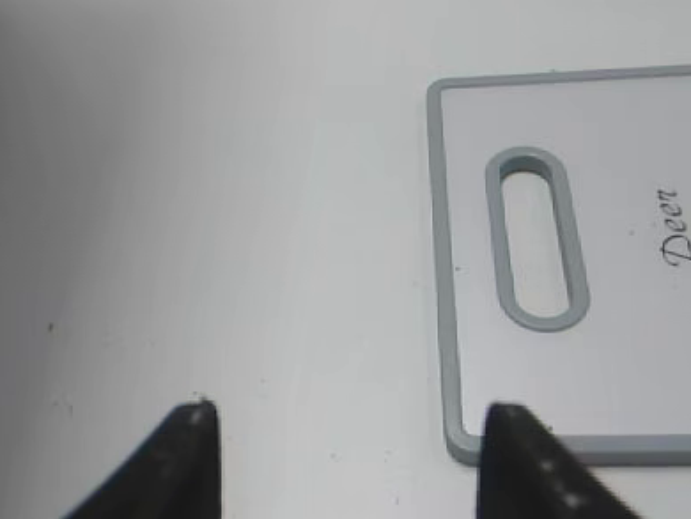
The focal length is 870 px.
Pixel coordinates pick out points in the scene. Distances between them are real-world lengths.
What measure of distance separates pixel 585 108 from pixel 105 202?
25.8 centimetres

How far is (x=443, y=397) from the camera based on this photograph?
0.365 metres

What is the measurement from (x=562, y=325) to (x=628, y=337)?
0.027 metres

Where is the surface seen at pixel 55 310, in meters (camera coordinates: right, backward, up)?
(-0.137, -0.411, -0.024)

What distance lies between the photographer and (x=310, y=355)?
1.268 ft

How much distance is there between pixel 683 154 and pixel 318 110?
0.629ft

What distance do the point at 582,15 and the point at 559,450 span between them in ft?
1.522

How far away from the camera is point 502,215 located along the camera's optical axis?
1.385 feet

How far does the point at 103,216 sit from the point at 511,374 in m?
0.220

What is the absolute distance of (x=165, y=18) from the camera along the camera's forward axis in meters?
0.550

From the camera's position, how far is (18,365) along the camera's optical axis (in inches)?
15.48

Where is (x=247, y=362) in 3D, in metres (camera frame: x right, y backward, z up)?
(-0.044, -0.387, -0.046)

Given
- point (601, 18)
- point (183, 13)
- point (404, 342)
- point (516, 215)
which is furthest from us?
point (183, 13)

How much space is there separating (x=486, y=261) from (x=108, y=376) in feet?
0.587

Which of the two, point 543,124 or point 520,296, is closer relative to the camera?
point 520,296

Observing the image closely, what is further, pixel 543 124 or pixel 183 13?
pixel 183 13

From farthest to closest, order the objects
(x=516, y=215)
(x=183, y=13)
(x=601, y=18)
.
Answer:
(x=183, y=13)
(x=601, y=18)
(x=516, y=215)

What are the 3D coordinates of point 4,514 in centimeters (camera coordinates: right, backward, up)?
(-13.6, -35.0, -10.2)

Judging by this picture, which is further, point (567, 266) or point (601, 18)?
point (601, 18)

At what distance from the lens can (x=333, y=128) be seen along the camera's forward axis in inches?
18.74

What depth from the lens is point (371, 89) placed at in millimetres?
493

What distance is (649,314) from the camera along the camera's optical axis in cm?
38.2

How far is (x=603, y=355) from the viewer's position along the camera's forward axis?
0.371 m
